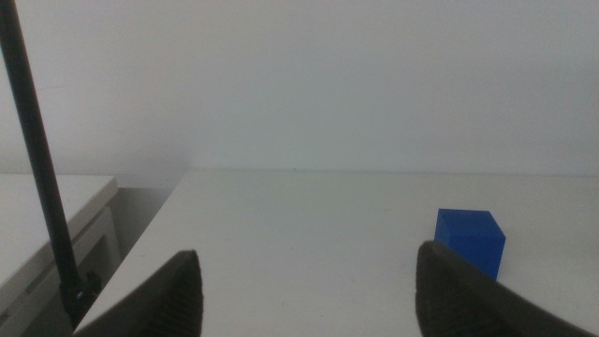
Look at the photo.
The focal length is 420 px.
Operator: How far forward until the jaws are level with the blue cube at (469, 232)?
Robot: About 0.240 meters.
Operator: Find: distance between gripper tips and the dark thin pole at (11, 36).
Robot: About 0.414 meters.
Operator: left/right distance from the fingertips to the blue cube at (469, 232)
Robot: 0.152 meters to the right.
